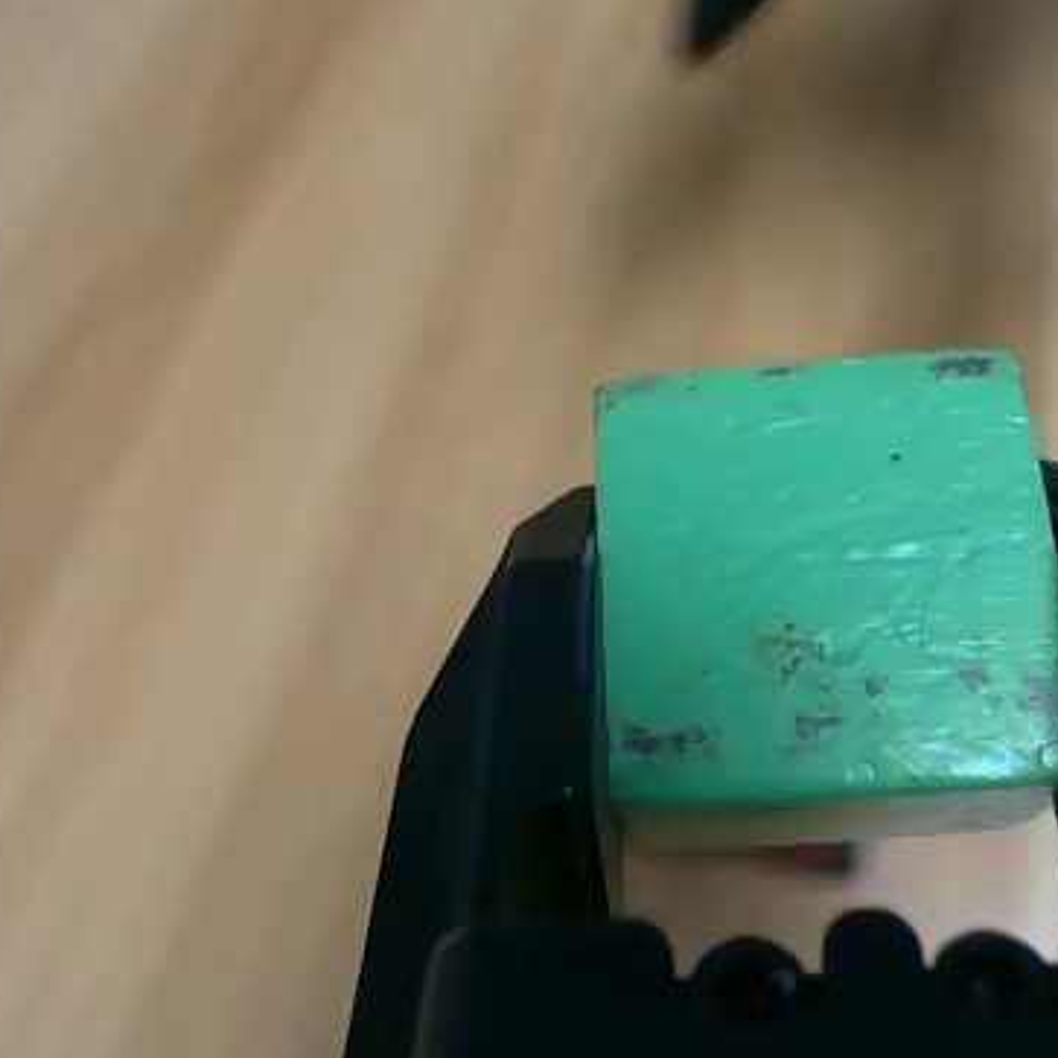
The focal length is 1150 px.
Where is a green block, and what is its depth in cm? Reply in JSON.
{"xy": [840, 642], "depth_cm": 10.4}
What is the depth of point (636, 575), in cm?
10.9
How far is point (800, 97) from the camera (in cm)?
33.8
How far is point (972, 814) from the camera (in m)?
0.11
